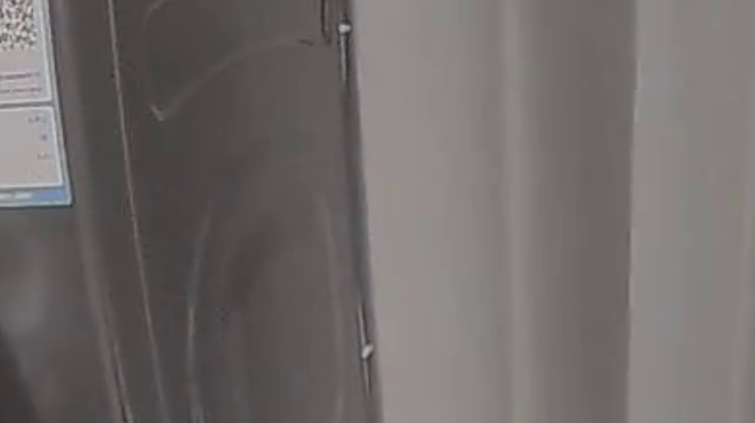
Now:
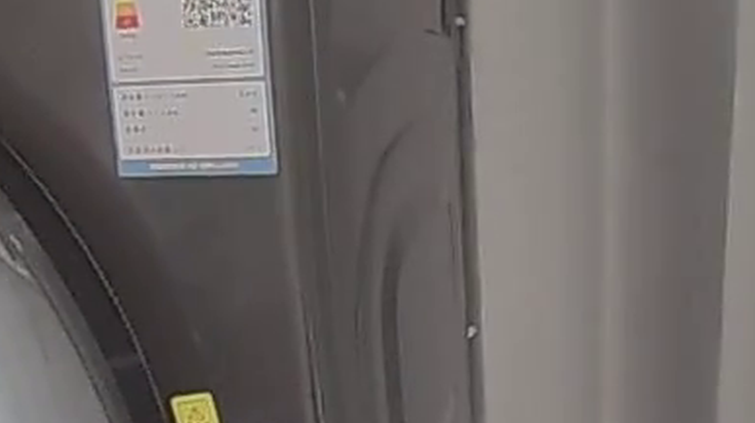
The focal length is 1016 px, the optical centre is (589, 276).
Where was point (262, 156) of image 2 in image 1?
[55, 185]
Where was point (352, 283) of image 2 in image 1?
[177, 315]
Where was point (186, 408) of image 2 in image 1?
out of view
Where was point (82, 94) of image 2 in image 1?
out of view
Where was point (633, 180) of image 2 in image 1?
[538, 189]
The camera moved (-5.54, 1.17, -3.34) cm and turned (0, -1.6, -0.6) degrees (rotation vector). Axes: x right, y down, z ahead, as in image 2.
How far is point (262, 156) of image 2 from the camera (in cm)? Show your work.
Same point in image 1: (55, 185)
Lens distortion: too large to triangulate
Depth by eye ≈ 37.7 cm
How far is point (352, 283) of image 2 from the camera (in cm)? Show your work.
Same point in image 1: (177, 315)
Lens distortion: too large to triangulate
Depth by eye ≈ 44.6 cm
